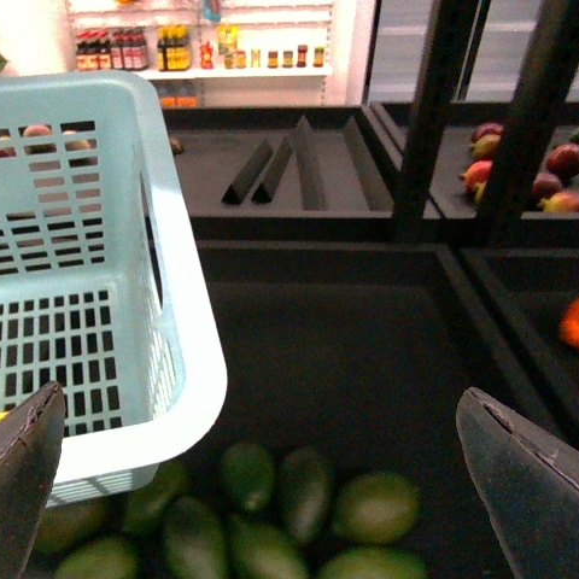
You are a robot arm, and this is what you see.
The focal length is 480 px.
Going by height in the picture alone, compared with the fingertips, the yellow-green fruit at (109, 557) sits lower.
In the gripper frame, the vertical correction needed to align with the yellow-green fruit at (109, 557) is 11.8 in down.
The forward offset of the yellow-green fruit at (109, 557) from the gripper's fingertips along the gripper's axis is 5.8 in.
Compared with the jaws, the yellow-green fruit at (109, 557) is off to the left.
